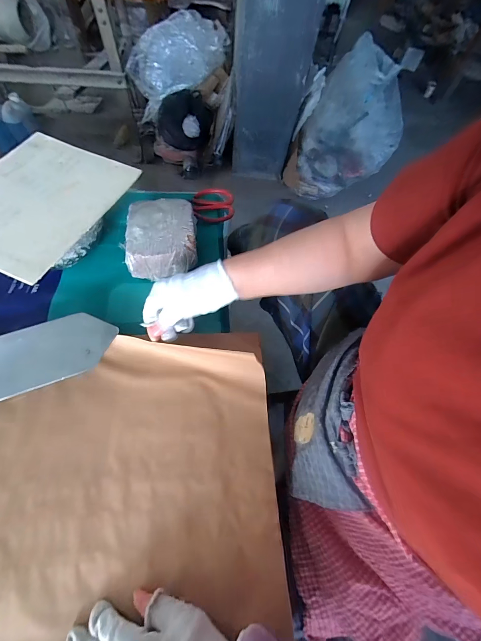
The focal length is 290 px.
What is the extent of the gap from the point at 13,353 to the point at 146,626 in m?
0.358

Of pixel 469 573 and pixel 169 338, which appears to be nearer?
pixel 469 573

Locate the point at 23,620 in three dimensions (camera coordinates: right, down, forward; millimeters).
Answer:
(-224, 309, 297)

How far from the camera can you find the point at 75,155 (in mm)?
540

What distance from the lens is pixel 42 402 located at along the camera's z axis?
0.383 m

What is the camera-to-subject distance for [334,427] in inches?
13.61

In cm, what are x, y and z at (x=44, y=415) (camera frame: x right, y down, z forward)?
(-25.8, 12.5, 38.0)

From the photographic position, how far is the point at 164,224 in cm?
50.6

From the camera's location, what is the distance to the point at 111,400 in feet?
1.314

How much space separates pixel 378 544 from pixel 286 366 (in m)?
0.835

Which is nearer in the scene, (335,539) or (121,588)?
(121,588)

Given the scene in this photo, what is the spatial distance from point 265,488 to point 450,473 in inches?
9.17

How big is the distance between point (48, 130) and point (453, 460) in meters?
2.428

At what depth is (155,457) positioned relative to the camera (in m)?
0.374

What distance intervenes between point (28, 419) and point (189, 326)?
23.9cm

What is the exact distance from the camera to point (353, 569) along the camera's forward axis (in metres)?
0.365

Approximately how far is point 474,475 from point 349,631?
343mm

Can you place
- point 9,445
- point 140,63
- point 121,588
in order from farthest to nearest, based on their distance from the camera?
1. point 140,63
2. point 9,445
3. point 121,588

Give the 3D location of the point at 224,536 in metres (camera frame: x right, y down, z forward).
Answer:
(-0.019, 0.251, 0.335)

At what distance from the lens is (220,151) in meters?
1.583

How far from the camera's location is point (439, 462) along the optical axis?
7.83 inches

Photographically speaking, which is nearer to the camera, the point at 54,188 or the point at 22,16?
the point at 54,188

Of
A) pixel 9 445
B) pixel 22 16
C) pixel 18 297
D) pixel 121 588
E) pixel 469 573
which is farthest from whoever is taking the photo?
pixel 22 16
